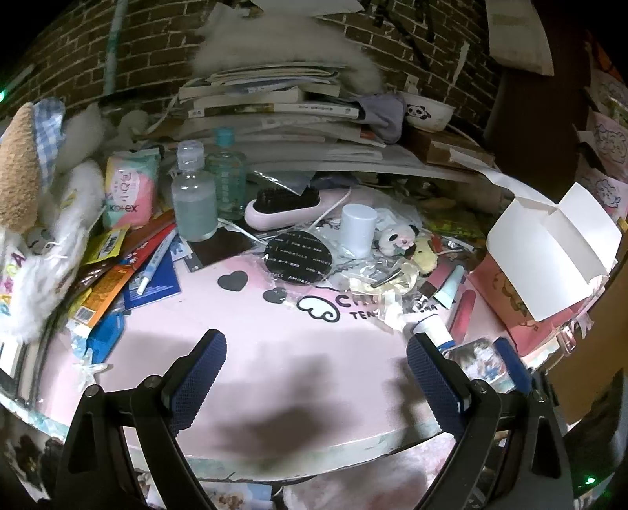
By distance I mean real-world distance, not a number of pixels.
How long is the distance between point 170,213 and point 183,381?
24.7cm

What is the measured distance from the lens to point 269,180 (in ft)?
0.908

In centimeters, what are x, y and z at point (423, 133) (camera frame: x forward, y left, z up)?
(33.4, -18.6, 22.7)

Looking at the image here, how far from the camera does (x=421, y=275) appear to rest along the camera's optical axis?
0.829ft

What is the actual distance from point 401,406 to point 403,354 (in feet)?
0.163

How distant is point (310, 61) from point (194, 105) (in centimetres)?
21.8

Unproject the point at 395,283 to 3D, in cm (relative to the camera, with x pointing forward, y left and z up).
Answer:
(23.4, -8.2, -1.6)

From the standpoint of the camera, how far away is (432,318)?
0.193 m

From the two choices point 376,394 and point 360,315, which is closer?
point 376,394

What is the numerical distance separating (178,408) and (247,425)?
9.3 centimetres

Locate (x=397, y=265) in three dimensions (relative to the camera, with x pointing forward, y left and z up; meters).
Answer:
(0.248, -0.089, 0.003)

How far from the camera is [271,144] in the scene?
289 mm

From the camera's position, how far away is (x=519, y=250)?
0.614 ft

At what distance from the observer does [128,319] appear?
0.162 meters

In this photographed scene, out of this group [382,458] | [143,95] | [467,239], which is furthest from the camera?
[143,95]

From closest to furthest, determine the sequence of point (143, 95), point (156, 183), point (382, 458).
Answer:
point (382, 458) → point (156, 183) → point (143, 95)

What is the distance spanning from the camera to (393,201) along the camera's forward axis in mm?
383

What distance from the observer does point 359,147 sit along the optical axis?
1.012 ft

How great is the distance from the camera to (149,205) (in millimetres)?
229

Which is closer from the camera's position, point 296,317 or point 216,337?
point 216,337

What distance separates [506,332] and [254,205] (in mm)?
356

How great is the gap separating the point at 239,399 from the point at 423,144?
0.423 m

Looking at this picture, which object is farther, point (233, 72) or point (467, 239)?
point (467, 239)
